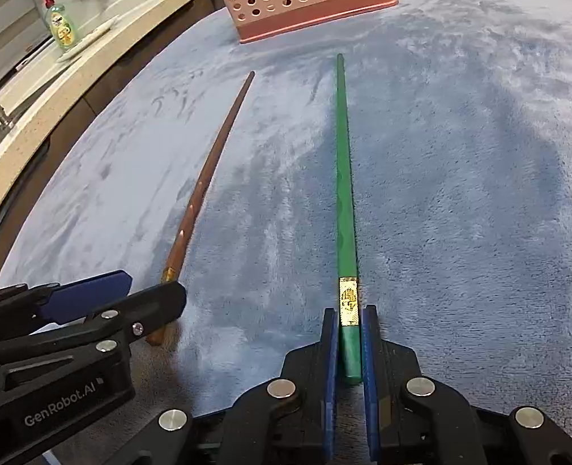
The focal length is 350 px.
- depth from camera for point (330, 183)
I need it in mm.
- 172 millimeters
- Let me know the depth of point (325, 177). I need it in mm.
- 176 millimeters
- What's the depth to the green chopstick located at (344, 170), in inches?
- 6.6 inches
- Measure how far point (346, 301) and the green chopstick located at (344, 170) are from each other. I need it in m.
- 0.069 meters
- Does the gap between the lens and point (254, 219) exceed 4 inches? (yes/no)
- yes
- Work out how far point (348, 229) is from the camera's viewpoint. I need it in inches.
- 5.7 inches
